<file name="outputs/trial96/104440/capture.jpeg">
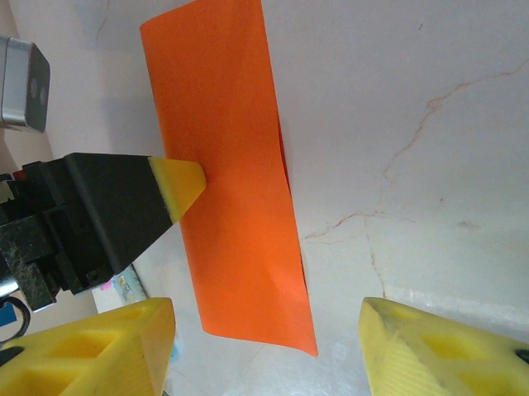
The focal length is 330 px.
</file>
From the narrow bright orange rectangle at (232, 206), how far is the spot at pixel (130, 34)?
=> Roughly 6.6 inches
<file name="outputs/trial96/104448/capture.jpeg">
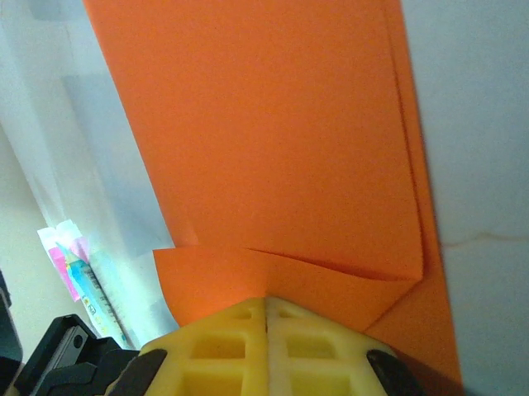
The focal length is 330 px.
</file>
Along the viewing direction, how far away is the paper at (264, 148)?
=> Roughly 2.8 inches
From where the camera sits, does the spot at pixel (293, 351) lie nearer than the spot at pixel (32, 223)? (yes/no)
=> Yes
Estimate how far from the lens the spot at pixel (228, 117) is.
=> Roughly 3.0 inches
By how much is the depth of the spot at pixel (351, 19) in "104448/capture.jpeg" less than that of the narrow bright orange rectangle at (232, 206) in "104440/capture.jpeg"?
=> 5.8 inches
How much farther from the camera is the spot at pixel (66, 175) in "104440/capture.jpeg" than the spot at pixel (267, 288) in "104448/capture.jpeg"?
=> 2.2 inches
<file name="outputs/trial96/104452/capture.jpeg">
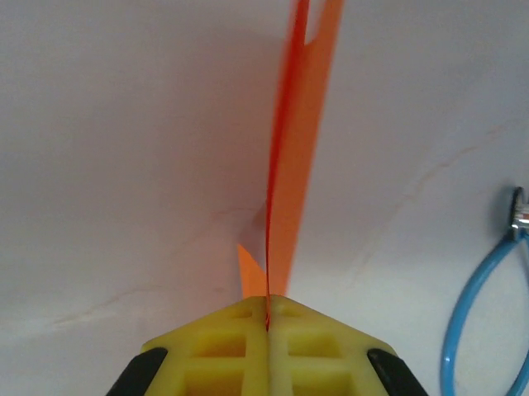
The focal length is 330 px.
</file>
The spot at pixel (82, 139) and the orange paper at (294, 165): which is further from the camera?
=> The orange paper at (294, 165)
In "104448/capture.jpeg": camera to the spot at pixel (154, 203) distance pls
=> Roughly 5.3 inches
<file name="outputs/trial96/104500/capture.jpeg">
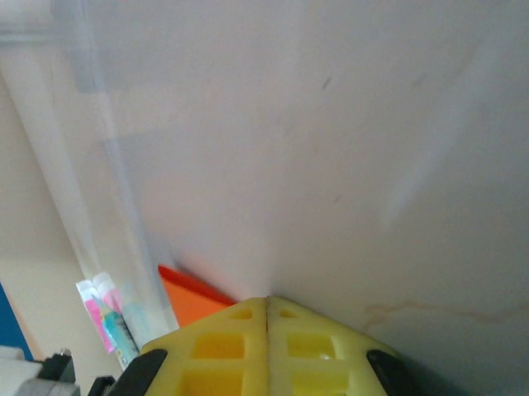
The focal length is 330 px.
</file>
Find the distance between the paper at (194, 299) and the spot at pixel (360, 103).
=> Roughly 4.0 inches
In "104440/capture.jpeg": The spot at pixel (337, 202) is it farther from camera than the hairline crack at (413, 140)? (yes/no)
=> Yes
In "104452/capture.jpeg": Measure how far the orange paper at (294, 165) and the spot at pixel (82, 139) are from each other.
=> Roughly 3.9 inches
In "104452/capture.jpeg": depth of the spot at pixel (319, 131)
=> Roughly 6.9 inches
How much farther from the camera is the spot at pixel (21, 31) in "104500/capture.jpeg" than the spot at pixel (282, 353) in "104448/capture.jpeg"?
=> 8.4 inches
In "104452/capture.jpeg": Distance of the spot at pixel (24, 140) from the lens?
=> Roughly 4.8 inches
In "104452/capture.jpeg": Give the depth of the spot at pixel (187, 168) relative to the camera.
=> Roughly 5.9 inches
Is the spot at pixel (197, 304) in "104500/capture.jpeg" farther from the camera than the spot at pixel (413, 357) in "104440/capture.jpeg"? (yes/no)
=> Yes
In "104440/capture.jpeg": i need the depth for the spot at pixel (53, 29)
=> Roughly 16.3 inches
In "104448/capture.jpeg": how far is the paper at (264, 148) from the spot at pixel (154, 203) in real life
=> Roughly 3.1 inches
